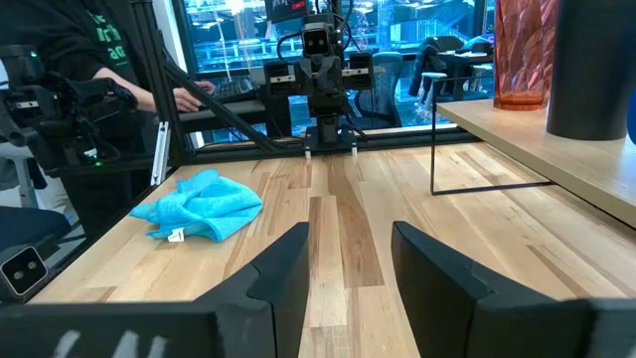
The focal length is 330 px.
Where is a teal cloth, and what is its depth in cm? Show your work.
Location: (213, 205)
Edge pixels: (157, 237), (241, 183)
Size in the image = √((241 − 157)² + (237 − 183)²) = 100 px
Physical size ≈ 14.3 cm
Depth = focal length × physical size / size in the image = 330 × 14.3 / 100 = 47.2 cm
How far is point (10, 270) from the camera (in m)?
0.35
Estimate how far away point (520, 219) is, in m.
0.45
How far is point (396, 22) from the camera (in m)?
3.41
